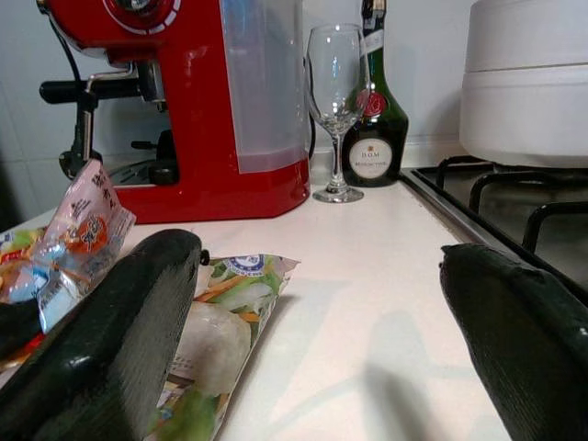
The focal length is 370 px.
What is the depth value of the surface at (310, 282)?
26.4cm.
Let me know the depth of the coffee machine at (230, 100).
37.0cm.
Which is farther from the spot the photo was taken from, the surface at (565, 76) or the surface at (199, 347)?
The surface at (565, 76).
